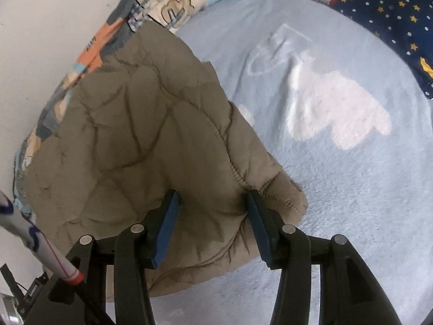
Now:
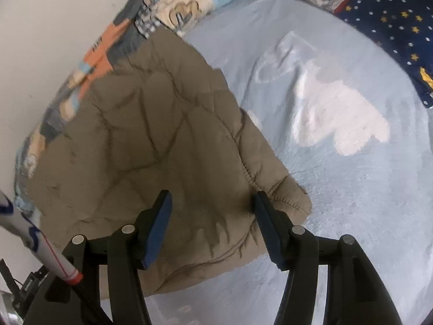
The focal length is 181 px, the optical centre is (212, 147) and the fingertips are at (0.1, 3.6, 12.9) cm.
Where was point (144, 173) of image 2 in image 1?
[128, 172]
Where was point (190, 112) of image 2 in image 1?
[175, 108]
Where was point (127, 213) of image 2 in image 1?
[113, 213]
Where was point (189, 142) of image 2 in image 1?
[173, 138]
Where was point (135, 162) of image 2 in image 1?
[120, 161]
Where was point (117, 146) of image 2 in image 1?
[103, 145]
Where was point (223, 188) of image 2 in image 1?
[211, 187]
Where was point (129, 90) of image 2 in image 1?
[115, 86]
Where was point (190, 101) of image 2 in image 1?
[175, 95]
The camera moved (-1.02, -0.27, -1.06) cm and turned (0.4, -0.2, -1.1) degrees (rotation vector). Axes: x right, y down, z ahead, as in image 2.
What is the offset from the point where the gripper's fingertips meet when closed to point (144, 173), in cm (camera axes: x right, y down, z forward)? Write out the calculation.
In image 1: (128, 172)
Lens distortion: too large to triangulate
Depth ≈ 14.8 cm
Right of the camera ≈ -6.0 cm
Down from the camera ≈ 2.3 cm
From the fingertips = (right, down, depth) − fingertips = (-6.0, 2.3, 14.8) − (0.1, 3.6, 12.9) = (-6.1, -1.3, 1.9) cm
Is that point where the fingertips would close? no
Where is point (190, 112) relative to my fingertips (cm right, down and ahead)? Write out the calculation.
In image 1: (175, 108)
Lens distortion: small
Without the rotation = (175, 108) rotated by (-0.4, 0.2, 1.1) degrees = (176, 109)
Disparity in x = 176 − 190 = -14 px
Pixels from centre = 176 − 212 = -36 px
Depth = (focal length × move right − pixels from centre × move ahead) ÷ disparity = (181 × (-1.02) − (-36) × (-1.06)) ÷ (-14) = (-184.62 − 38.16) ÷ (-14) = -222.78 ÷ (-14) = 15.9 cm
Right of the camera = (x − centre x) × depth ÷ focal length = (190 − 212) × 15.9 ÷ 181 = -1.9 cm
Down from the camera = (y − centre y) × depth ÷ focal length = (112 − 147) × 15.9 ÷ 181 = -3.1 cm
From the fingertips = (right, down, depth) − fingertips = (-1.9, -3.1, 15.9) − (0.1, 3.6, 12.9) = (-2.0, -6.7, 3.0) cm
Is that point where the fingertips would close? no
